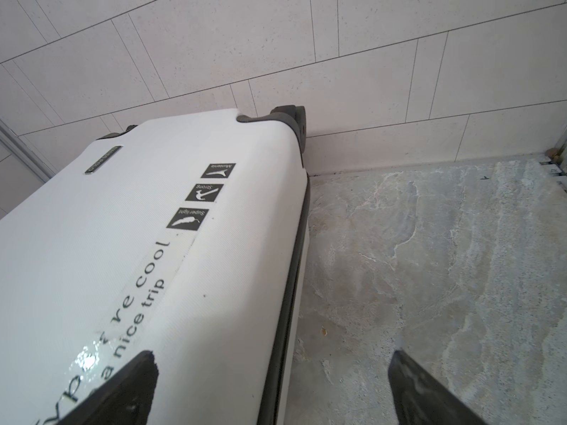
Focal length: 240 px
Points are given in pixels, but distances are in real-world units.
The direct distance between the spot at column 509, row 391 and the spot at column 379, row 313 works out to 5 inches.
The direct distance between the spot at column 209, row 54 and the spot at column 458, row 58 works out to 16 inches.
The direct distance between the spot at column 292, row 255 and the spot at column 79, row 233 works out to 7 inches.
In this image, the depth of the spot at column 128, row 213 is roughly 8 inches.
The depth of the spot at column 458, row 58 is 16 inches.
From where the picture was taken, the spot at column 209, row 54 is about 17 inches away.
The camera sees the spot at column 379, row 313 at a depth of 12 inches.
In this image, the depth of the spot at column 292, row 255 is roughly 8 inches.
